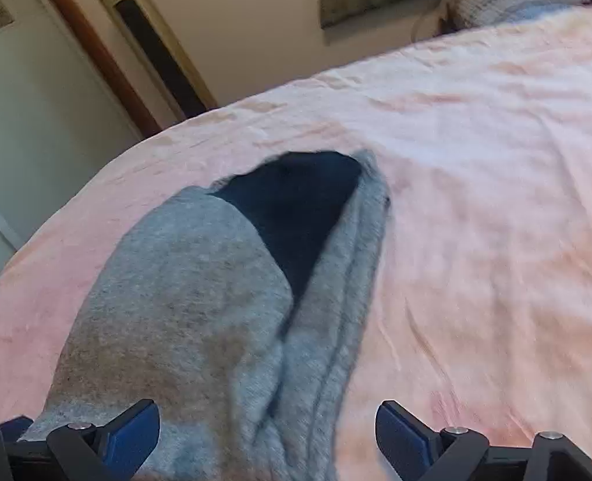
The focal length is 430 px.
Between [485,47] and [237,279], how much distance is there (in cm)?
45.2

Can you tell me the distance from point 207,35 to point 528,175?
4.420 ft

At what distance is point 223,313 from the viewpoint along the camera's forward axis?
211 mm

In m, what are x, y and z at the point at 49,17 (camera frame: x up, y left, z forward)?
(0.854, 0.860, 1.241)

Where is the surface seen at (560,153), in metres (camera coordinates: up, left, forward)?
(0.064, -0.173, 0.244)

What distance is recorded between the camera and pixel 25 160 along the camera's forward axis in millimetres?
1067

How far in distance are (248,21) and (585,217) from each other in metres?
1.337

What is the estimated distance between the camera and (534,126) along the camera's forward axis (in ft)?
0.933

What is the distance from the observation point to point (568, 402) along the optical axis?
0.130 metres

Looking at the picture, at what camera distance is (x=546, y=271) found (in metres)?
0.182

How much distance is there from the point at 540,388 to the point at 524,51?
422 mm

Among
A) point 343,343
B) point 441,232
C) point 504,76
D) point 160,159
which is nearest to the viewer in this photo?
point 343,343

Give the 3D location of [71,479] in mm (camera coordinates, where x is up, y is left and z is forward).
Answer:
(-41, 40, 61)

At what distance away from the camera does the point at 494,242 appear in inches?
8.41

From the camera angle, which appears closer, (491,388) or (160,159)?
(491,388)

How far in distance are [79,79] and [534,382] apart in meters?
1.611

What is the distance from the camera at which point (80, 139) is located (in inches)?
51.40

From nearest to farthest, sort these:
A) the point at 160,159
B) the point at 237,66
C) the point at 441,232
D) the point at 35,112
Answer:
the point at 441,232 → the point at 160,159 → the point at 35,112 → the point at 237,66

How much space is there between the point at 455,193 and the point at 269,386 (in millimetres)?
172

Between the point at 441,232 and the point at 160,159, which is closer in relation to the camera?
the point at 441,232

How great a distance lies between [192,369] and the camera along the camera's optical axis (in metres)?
0.192

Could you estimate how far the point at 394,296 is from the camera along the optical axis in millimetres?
218

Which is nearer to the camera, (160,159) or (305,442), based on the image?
(305,442)
